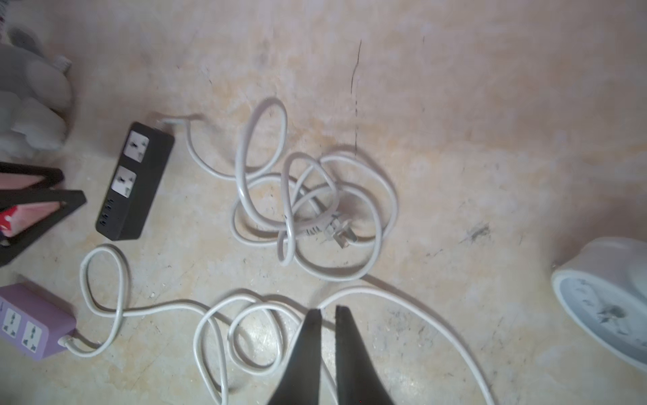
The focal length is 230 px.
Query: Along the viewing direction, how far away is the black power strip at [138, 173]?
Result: 31.9 centimeters
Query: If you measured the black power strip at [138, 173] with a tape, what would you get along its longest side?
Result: 15.8 centimeters
